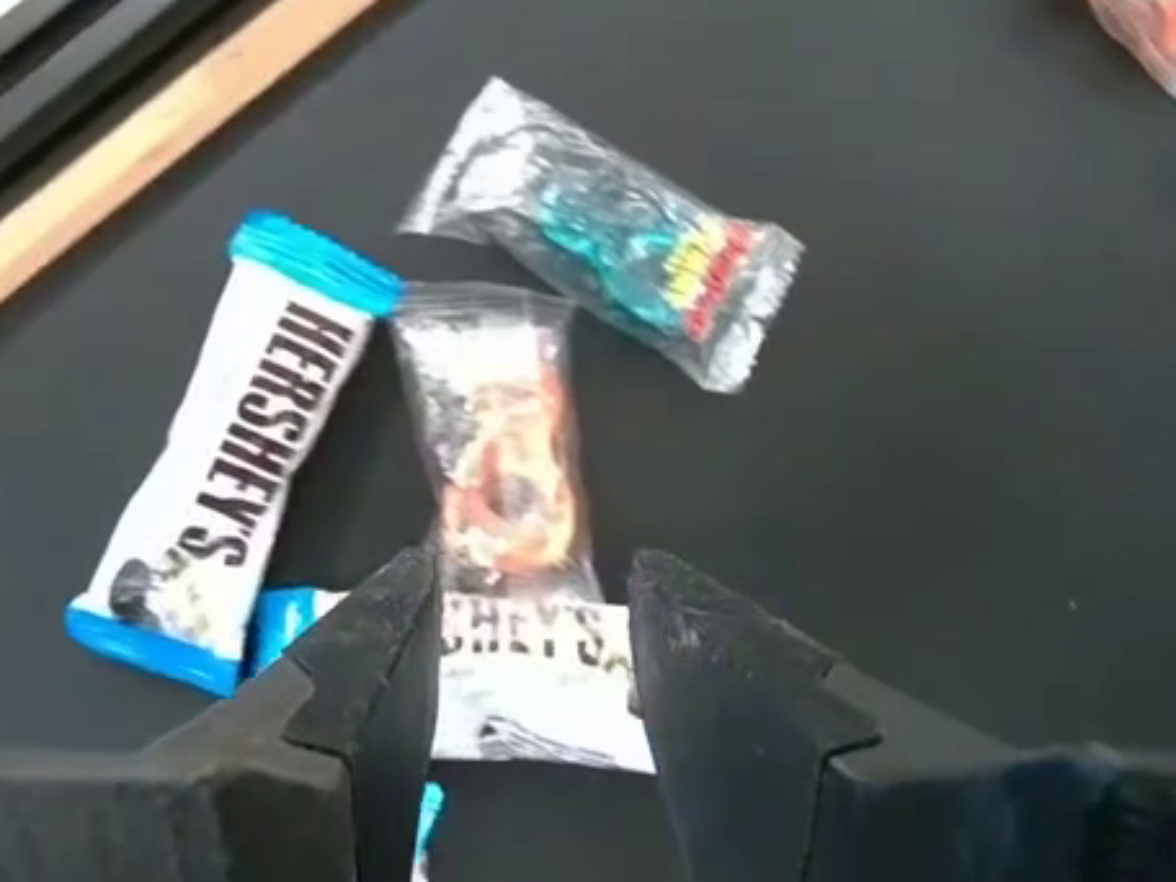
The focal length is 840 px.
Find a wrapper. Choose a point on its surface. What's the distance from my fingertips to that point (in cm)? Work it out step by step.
Where the fingertips would meet: at (544, 594), depth: about 11.0 cm
Wrapper: at (676, 269), depth: about 16.8 cm
Forward = object depth - fingertip depth = 16.8 - 11.0 = 5.8 cm
Right of the fingertips: about 3.2 cm
Down from the fingertips: about -5.5 cm
Distance = sqrt(forward^2 + right^2 + down^2) = sqrt(5.8^2 + 3.2^2 + (-5.5)^2) = 8.6 cm
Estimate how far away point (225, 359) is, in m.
0.158
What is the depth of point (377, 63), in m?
0.179
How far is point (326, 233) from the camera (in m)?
0.175
